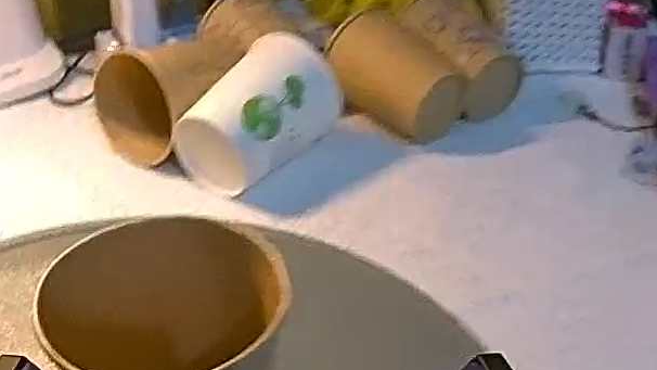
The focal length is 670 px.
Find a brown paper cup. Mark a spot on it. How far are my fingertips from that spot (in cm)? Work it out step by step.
Where the fingertips would meet: pixel (256, 367), depth ≈ 12.9 cm
Brown paper cup: pixel (395, 77), depth ≈ 40.4 cm
Forward = object depth − fingertip depth = 40.4 − 12.9 = 27.5 cm
Right of the fingertips ≈ 8.8 cm
Down from the fingertips ≈ -10.2 cm
Distance = √(forward² + right² + down²) = √(27.5² + 8.8² + (-10.2)²) = 30.6 cm
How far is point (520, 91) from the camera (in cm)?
47.6
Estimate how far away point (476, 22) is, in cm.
43.9
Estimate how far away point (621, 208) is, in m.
0.349
